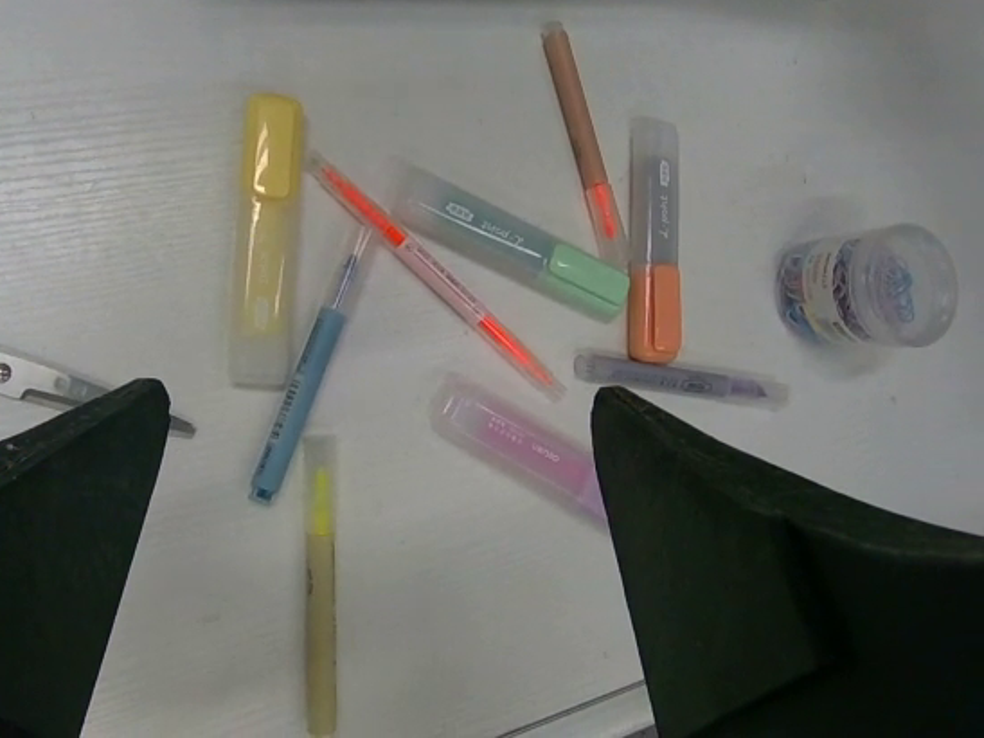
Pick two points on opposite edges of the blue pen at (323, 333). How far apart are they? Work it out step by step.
True span: about 12.0 cm
Edges: (258, 501), (366, 227)
Span in the image = sqrt((366 - 258)^2 + (501 - 227)^2) = 295 px
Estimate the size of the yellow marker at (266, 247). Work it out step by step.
True span: about 11.6 cm
Edges: (258, 386), (275, 95)
Span in the image = sqrt((275 - 258)^2 + (386 - 95)^2) = 291 px
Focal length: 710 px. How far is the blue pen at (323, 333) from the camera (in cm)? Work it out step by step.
Distance = focal length * true span / span in the image = 710 * 12.0 / 295 = 28.9 cm
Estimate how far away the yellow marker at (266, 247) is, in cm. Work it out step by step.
Distance = focal length * true span / span in the image = 710 * 11.6 / 291 = 28.3 cm
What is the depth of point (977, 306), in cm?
40.9
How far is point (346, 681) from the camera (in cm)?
27.9
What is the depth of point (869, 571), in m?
0.061
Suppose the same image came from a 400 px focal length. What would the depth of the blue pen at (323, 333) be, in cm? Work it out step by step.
Distance = focal length * true span / span in the image = 400 * 12.0 / 295 = 16.3 cm
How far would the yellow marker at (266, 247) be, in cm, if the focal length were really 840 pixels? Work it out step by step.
Distance = focal length * true span / span in the image = 840 * 11.6 / 291 = 33.5 cm
